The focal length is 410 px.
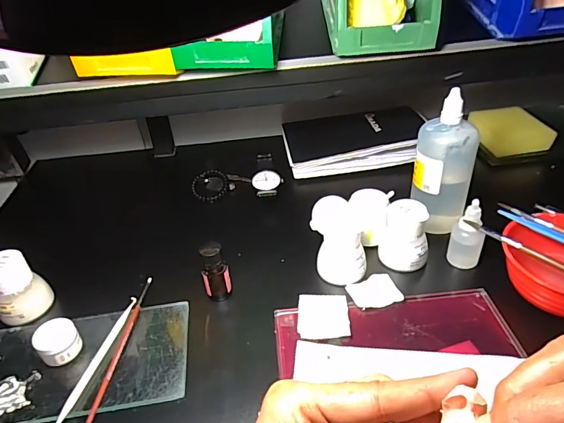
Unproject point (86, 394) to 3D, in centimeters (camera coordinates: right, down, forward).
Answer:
(-16.0, 14.9, 33.8)

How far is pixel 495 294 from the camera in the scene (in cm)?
42.0

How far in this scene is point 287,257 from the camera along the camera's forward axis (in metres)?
0.46

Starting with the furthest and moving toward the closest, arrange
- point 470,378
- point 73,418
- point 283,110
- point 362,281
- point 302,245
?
point 283,110, point 302,245, point 362,281, point 73,418, point 470,378

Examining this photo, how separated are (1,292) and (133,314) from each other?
0.12 metres

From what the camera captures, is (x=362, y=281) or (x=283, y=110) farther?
(x=283, y=110)

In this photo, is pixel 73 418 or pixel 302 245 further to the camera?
pixel 302 245

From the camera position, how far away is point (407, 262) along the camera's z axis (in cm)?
42.1

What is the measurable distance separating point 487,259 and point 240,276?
255mm

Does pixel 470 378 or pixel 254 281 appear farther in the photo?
pixel 254 281

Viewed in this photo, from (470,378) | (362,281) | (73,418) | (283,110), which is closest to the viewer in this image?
(470,378)

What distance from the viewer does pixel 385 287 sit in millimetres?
399

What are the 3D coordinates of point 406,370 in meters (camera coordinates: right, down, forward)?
(0.098, 0.125, 0.326)

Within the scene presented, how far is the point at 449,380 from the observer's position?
0.605 ft

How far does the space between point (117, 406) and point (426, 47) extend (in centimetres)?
43.3

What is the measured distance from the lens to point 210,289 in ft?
1.34

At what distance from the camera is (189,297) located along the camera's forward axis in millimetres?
416

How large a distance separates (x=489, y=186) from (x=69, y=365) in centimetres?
54.0

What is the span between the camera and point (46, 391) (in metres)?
0.34

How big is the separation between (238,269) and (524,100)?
0.58m

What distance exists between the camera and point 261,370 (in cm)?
34.3

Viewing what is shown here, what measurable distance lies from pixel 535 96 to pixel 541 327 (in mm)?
476

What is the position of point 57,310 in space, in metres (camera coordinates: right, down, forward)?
(-0.233, 0.103, 0.430)
